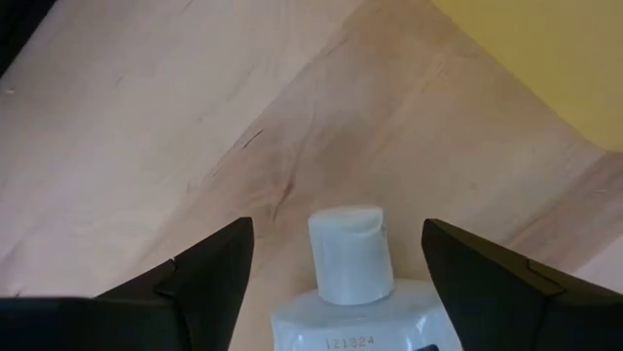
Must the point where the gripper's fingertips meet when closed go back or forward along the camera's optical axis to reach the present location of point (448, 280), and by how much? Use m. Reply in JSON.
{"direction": "back", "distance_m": 0.019}

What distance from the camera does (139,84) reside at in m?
0.14

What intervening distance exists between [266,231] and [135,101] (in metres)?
0.08

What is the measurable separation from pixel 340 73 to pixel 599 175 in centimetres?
10.7

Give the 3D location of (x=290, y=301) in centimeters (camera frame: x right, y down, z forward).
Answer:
(-0.9, 5.0, 12.9)

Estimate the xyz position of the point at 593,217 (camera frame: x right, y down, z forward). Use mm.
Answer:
(109, 15, 122)

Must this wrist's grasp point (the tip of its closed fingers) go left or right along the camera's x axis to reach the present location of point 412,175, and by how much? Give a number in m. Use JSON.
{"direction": "right", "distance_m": 0.030}

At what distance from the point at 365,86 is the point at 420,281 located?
0.269ft

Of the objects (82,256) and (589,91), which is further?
(82,256)

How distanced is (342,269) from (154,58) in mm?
116

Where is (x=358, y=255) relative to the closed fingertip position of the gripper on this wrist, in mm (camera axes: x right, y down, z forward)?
(7, 10, 7)

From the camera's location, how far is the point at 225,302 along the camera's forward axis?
8.1cm

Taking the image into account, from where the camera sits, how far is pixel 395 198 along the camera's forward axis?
0.423ft

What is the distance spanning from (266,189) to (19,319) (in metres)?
0.10

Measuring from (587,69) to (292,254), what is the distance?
13.5 centimetres

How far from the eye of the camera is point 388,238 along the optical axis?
13.1cm

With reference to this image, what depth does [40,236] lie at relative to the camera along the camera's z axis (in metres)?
0.15

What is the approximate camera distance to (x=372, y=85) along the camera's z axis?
12.5cm

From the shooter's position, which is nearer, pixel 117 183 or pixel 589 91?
pixel 589 91

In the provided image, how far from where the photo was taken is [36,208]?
14.7 centimetres

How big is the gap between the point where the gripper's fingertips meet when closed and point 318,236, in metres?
0.01

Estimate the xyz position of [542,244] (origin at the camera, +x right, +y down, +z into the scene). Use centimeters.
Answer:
(9.2, 2.6, 12.5)

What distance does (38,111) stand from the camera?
0.14 metres

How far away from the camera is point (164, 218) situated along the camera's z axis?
141 millimetres
